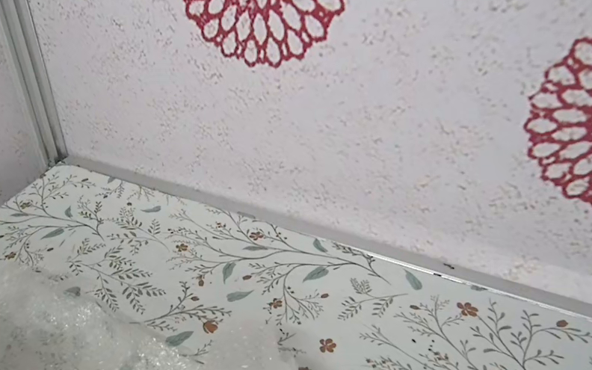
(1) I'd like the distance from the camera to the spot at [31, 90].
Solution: Somewhere near 73.9cm.
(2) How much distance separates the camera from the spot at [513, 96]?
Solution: Its depth is about 52.8cm.
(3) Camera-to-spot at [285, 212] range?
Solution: Depth: 69.4cm.
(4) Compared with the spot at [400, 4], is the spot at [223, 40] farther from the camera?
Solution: Yes.
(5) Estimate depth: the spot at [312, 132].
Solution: About 62.3cm from the camera.
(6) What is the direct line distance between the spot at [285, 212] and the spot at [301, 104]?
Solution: Close to 15.0cm.
